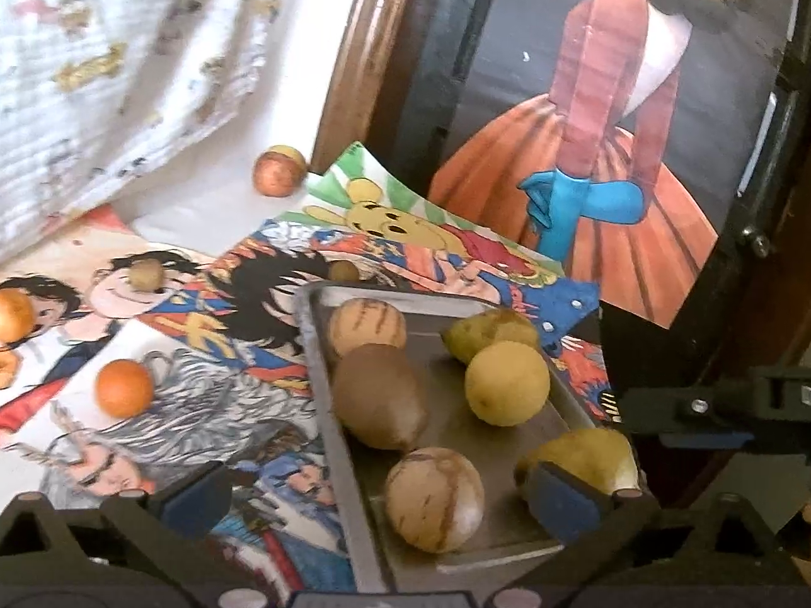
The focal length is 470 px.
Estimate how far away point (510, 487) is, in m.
0.261
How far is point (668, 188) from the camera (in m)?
0.753
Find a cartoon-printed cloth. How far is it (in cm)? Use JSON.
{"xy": [48, 58], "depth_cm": 20.4}
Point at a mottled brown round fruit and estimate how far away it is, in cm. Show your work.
Pixel: (433, 487)
Opposite edges: (385, 500), (483, 500)
Span in pixels = 483 - 385 = 98 px
Real span ≈ 4.5 cm
Depth = focal length · real span / span in pixels = 470 · 4.5 / 98 = 21.6 cm
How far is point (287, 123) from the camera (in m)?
0.653
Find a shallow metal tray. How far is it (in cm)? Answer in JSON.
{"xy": [510, 542], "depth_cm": 22.7}
